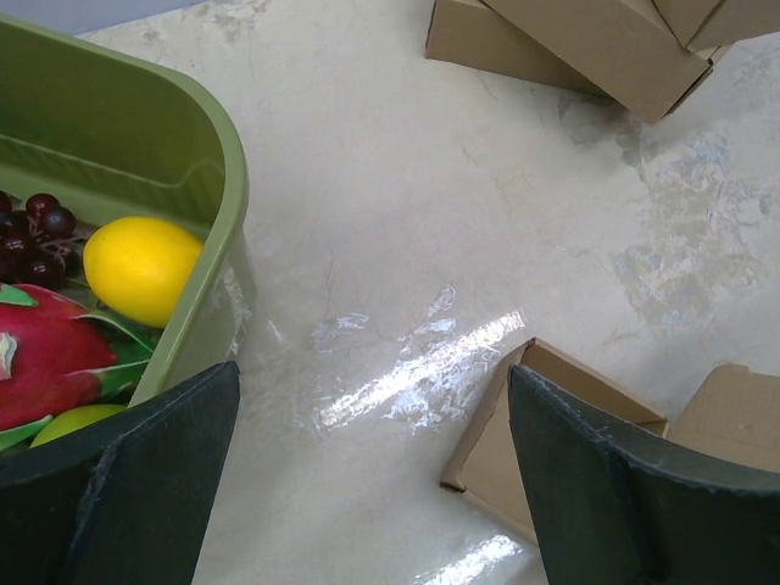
To get the paper box at (x=618, y=43) to the lemon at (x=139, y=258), which way does it have to go in the frame: down or up?
Answer: Down.
gripper close to the lemon: should it move right or left to line up?
Answer: Left.
Imagine someone sliding the lemon over to the paper box at (x=618, y=43). Right or left, in the image?
Answer: Right.
